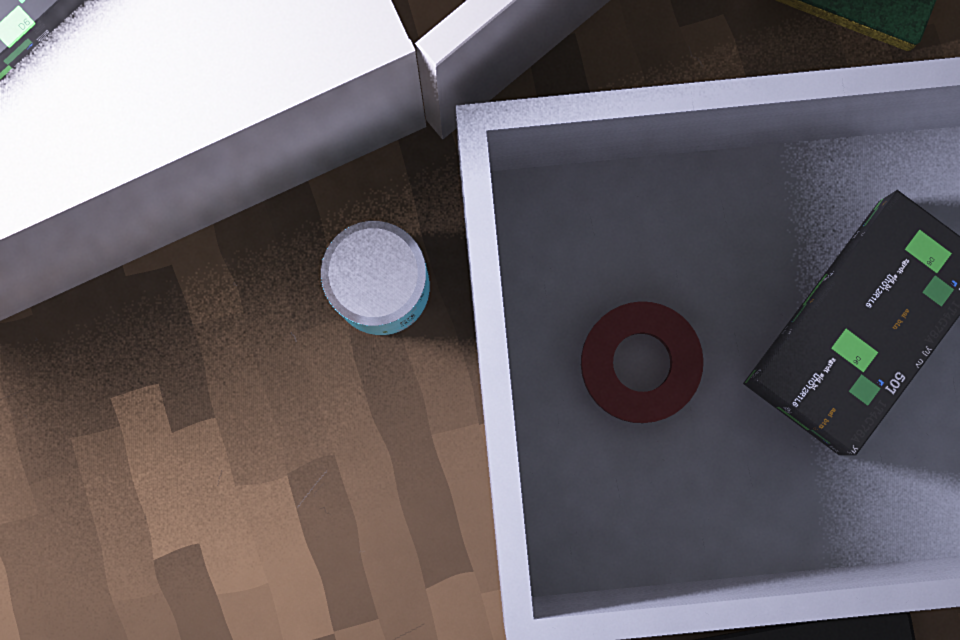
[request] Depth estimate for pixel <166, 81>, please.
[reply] 1.4 m
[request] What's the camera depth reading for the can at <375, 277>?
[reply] 1.5 m
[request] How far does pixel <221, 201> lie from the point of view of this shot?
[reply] 1.6 m
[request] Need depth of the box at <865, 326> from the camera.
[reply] 1.6 m
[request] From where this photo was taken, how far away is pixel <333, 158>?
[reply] 1.6 m
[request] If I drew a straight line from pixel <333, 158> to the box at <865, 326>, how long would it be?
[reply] 0.3 m
